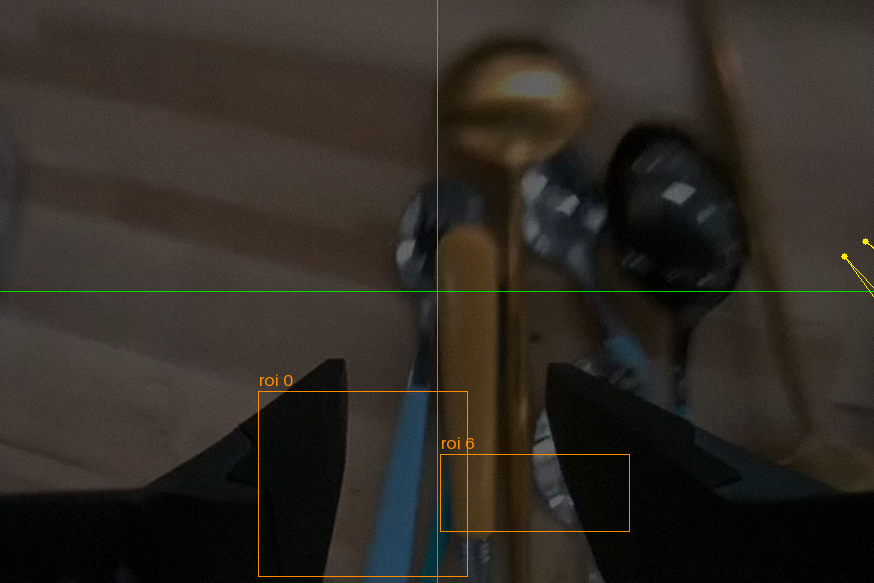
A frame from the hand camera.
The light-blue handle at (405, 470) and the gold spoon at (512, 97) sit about 12.7 cm from each other.
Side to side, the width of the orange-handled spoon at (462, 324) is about 1.8 cm.
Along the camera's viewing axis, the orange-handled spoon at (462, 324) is 16.6 cm out.
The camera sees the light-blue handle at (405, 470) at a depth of 17.5 cm.
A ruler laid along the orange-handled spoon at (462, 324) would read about 10.2 cm.
